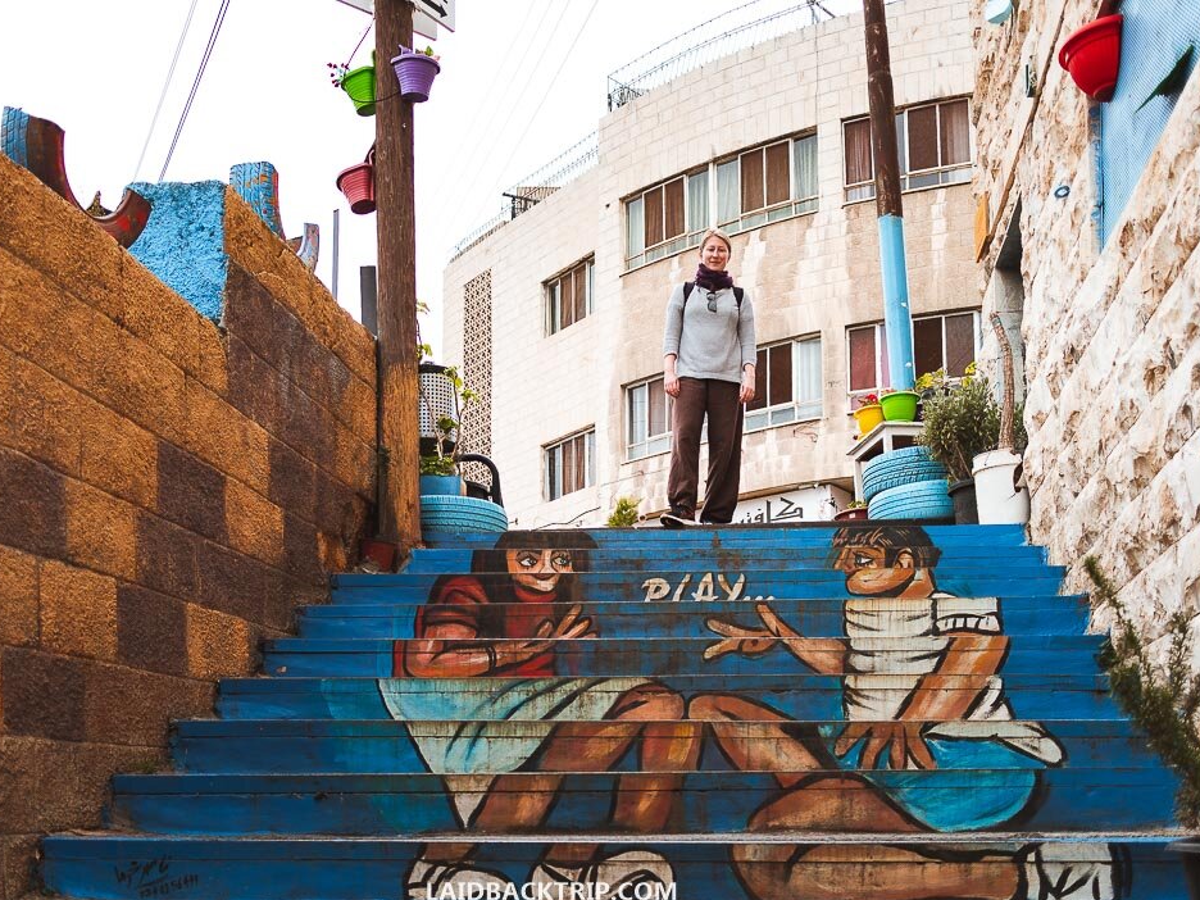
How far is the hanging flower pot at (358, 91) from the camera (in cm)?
824.2
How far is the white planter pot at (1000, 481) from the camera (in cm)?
756.2
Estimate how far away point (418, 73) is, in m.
7.883
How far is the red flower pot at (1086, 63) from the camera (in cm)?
564.5
